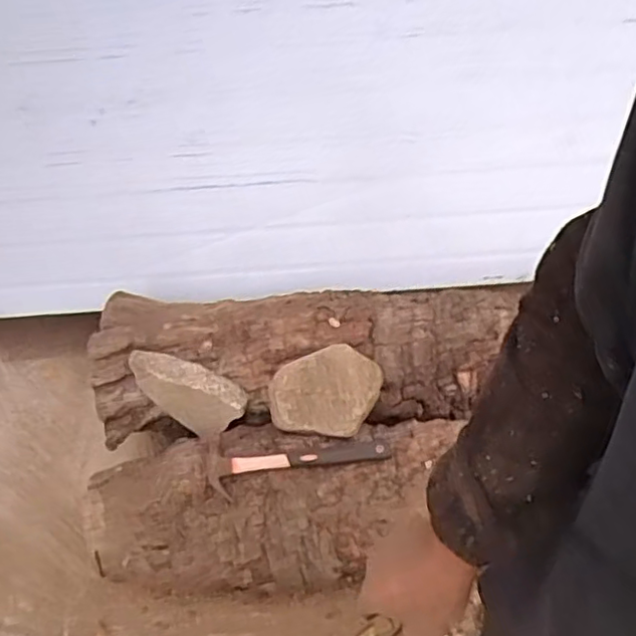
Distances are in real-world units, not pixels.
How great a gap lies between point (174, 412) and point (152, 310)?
0.806ft

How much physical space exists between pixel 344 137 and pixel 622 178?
124.0 centimetres

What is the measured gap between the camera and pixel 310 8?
1.413 metres

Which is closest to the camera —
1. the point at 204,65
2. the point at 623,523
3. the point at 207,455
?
the point at 623,523

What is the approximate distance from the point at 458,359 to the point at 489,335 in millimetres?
80

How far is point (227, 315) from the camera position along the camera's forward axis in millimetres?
1331

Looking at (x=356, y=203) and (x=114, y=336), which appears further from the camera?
(x=356, y=203)

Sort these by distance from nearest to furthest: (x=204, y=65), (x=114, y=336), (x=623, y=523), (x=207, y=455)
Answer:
(x=623, y=523) → (x=207, y=455) → (x=114, y=336) → (x=204, y=65)

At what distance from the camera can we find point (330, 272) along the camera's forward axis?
5.161 ft

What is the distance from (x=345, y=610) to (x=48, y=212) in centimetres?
108.9

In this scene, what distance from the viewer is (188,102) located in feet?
4.726

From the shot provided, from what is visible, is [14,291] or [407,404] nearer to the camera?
[407,404]

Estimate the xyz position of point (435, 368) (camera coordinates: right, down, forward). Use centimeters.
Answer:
(22.9, 9.8, 122.4)

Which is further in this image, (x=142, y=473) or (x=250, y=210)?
(x=250, y=210)

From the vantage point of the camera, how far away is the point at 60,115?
139.7 centimetres

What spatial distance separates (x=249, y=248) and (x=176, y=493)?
2.082 ft

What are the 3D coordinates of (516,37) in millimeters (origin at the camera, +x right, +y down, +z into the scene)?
(455, -642, 1425)

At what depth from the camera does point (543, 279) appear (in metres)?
0.397

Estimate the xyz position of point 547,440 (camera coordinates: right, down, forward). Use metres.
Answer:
(0.153, 0.082, 0.421)

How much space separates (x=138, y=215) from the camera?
148.0 centimetres

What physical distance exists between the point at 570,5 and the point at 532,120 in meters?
0.256

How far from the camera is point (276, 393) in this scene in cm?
115.9

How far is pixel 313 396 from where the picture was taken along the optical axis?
115.8 centimetres
